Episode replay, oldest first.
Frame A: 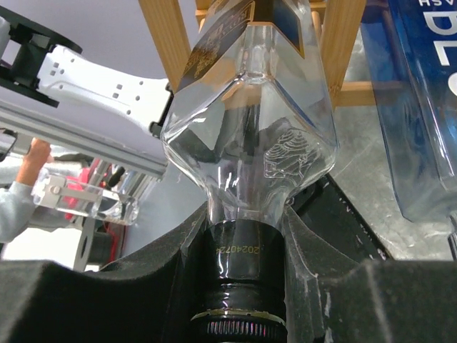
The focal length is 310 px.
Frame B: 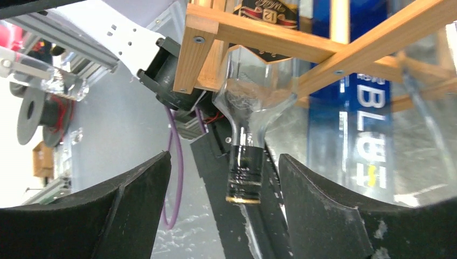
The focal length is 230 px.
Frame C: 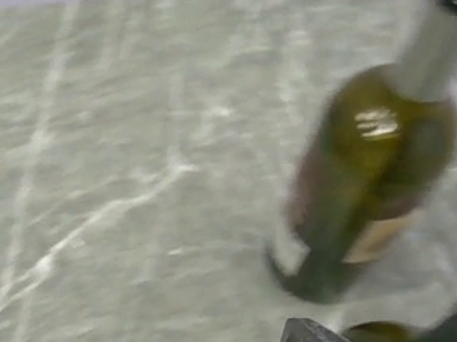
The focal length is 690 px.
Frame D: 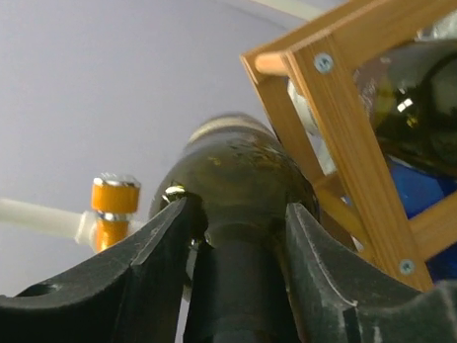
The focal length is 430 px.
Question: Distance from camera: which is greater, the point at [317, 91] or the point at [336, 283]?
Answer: the point at [317, 91]

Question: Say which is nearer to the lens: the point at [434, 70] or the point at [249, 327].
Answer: the point at [249, 327]

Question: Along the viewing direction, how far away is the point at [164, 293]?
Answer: 10.6 centimeters

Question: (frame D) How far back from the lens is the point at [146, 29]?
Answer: 73.4 centimeters

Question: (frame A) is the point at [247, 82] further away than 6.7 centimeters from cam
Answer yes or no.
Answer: yes

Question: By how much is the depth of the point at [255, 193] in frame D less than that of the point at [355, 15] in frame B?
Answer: 12.8 centimeters

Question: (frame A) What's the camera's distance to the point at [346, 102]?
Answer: 23.7 centimeters

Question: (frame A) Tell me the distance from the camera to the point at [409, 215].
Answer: 16.2 centimeters

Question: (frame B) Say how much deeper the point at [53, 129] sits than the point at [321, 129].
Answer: 45.2 centimeters

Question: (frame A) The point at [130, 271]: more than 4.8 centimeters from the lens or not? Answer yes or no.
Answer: yes

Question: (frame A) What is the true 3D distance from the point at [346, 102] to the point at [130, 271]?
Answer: 21.6 centimeters

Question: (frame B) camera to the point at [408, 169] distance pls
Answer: 26.3 centimeters

